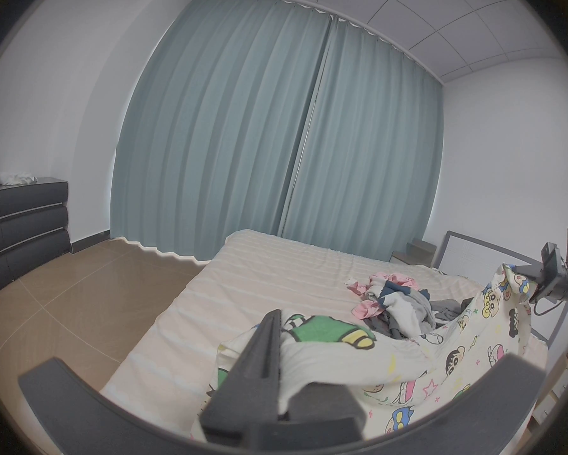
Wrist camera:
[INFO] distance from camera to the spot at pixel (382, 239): 1.53 m.
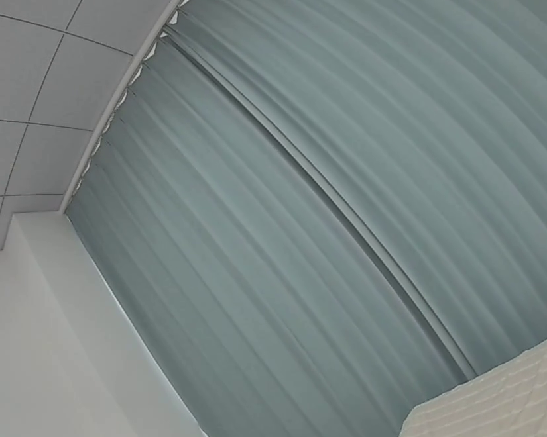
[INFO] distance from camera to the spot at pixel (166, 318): 2.09 m.
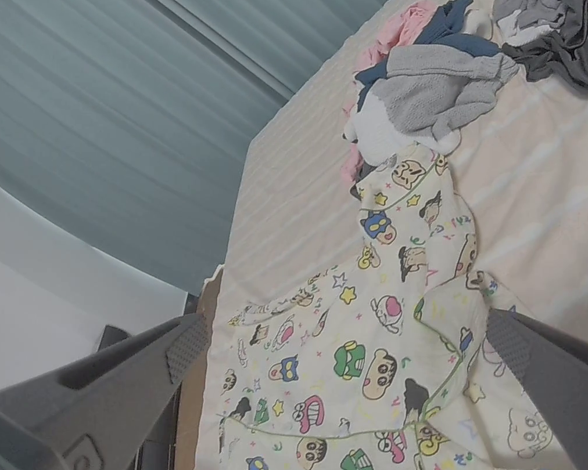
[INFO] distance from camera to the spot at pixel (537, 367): 0.06 m.
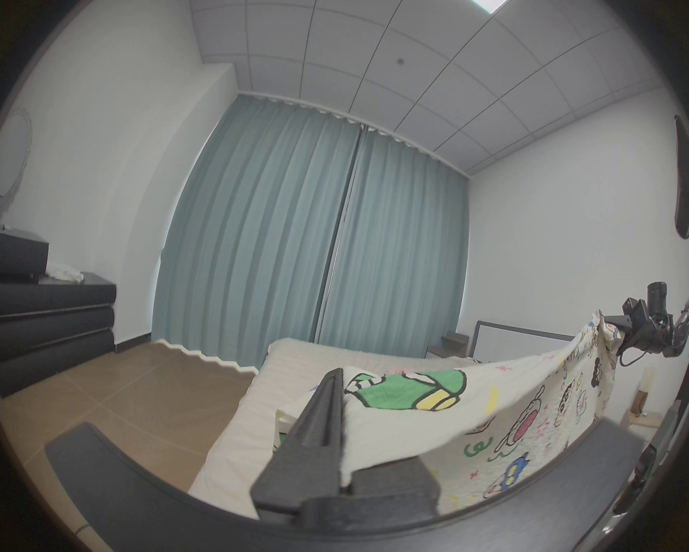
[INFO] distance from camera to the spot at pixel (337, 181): 1.77 m.
